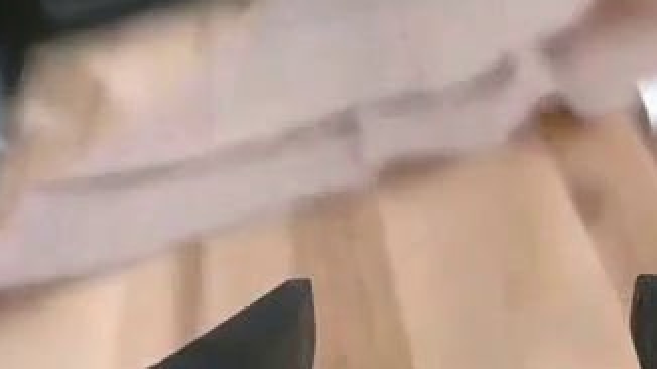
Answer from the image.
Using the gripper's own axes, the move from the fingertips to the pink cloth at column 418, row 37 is 0.01 meters to the left, 0.00 meters up and 0.30 meters forward.
